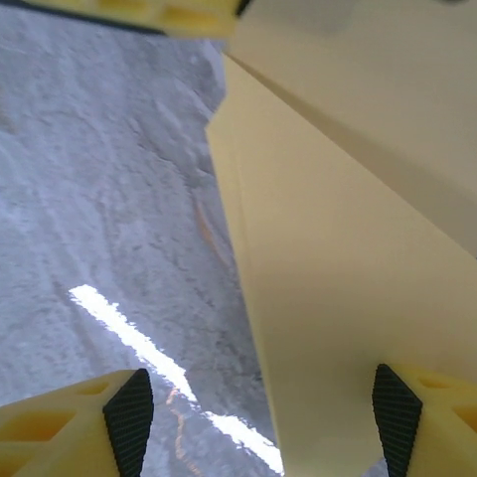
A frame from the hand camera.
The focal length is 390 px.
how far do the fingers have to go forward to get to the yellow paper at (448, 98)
2.2 in
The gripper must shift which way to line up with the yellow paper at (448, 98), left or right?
Right
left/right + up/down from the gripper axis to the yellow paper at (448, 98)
2.3 in to the right; 2.4 in up
